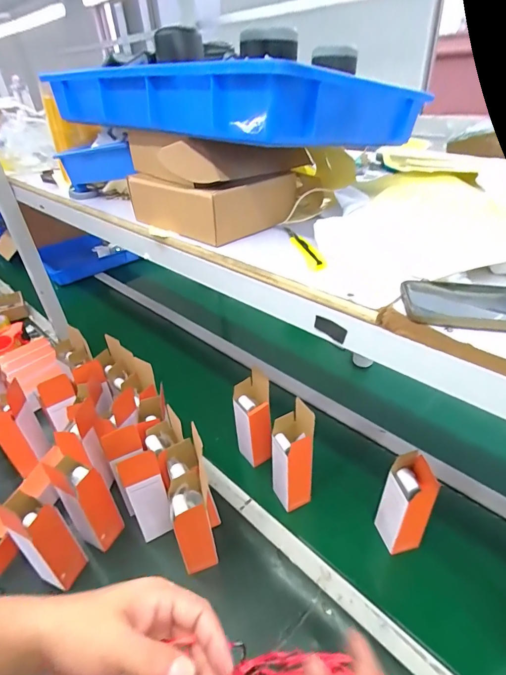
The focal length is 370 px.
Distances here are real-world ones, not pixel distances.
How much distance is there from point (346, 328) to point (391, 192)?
208 millimetres

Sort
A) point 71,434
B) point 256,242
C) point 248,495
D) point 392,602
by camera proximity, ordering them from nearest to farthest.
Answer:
point 256,242 < point 392,602 < point 71,434 < point 248,495

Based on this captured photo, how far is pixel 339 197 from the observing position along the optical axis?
491mm

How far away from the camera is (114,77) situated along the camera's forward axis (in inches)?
19.35

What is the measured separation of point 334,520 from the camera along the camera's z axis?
2.478ft

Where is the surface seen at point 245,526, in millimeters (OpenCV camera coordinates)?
(-15, 382, 759)

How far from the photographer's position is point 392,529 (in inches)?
25.93

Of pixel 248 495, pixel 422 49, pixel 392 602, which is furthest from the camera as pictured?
pixel 422 49

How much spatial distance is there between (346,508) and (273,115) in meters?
0.707

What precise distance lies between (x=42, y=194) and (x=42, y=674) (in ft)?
3.076

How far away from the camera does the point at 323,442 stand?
0.841 meters

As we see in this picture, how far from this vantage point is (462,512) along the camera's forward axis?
0.727 metres

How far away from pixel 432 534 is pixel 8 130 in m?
1.406

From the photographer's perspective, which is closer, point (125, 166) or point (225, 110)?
point (225, 110)

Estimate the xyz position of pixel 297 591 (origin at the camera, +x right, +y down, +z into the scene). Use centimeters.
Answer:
(7.7, 44.0, 64.9)

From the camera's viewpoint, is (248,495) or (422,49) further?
(422,49)

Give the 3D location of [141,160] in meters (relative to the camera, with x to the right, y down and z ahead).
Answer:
(-0.178, -0.282, 0.598)

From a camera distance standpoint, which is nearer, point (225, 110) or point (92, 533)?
point (225, 110)

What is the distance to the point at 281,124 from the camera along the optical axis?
38.9 centimetres

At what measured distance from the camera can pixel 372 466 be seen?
2.679 ft

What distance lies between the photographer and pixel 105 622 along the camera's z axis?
27.0 cm

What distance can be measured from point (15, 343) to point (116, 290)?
52.0 centimetres

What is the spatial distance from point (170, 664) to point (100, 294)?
161.3cm
